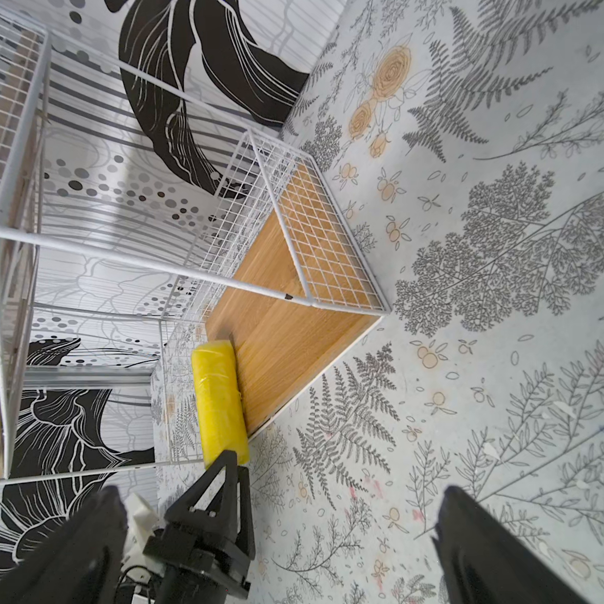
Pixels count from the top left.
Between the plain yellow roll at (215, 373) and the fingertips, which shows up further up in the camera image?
the plain yellow roll at (215, 373)

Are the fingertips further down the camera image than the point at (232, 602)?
no

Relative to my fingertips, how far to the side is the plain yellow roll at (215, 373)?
left by 8.2cm

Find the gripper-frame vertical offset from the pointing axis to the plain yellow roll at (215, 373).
down by 16.4cm

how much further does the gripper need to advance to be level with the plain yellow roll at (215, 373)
approximately 27.7cm

